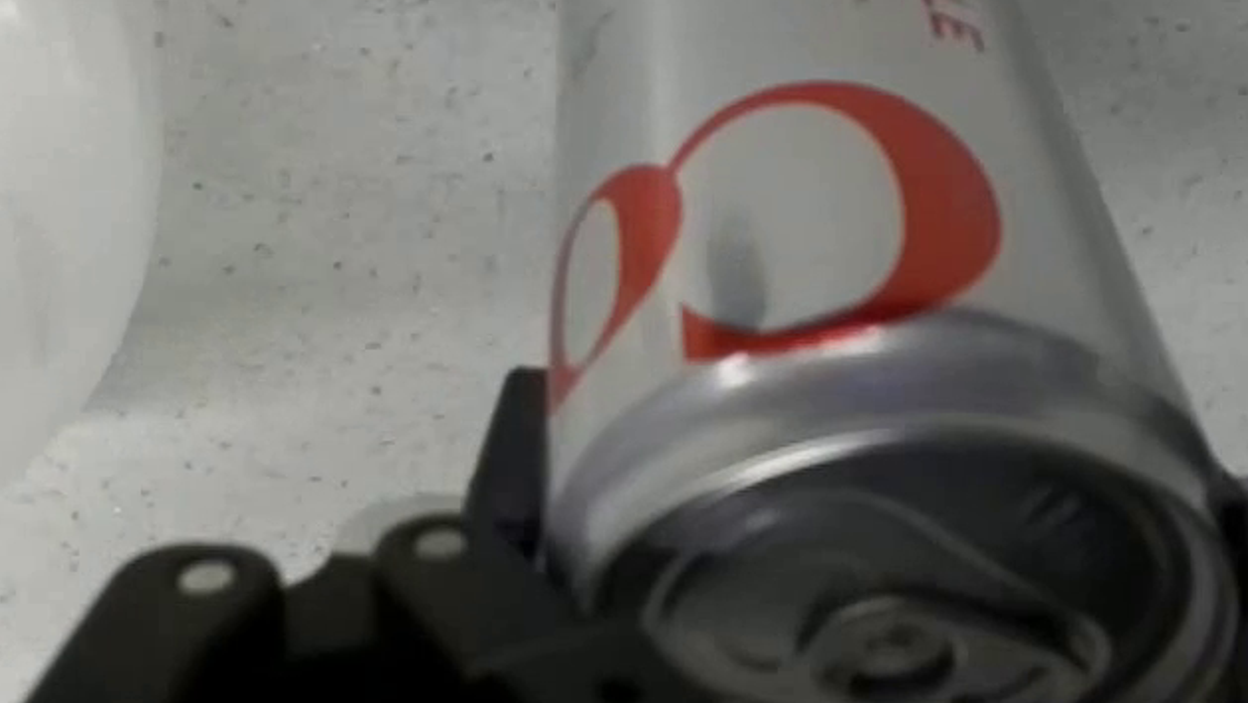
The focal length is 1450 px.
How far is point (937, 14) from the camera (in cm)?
15.6
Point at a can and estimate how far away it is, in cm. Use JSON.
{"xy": [889, 487], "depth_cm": 11.9}
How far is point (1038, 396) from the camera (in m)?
0.117
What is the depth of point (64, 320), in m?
0.253
